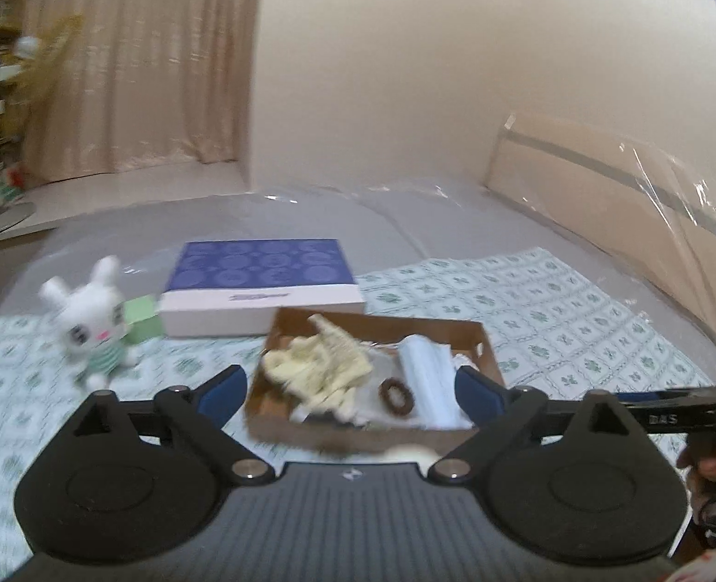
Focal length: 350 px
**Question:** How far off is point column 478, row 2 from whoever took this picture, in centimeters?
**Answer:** The depth is 113.0 cm.

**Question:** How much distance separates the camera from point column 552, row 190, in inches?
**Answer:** The depth is 52.7 in.

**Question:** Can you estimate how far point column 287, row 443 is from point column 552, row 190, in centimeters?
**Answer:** 149.8 cm or so.

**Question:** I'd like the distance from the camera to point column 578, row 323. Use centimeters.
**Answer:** Approximately 69.0 cm.

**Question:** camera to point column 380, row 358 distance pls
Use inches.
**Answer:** Approximately 19.9 in.

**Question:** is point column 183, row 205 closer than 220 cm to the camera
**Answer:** Yep.

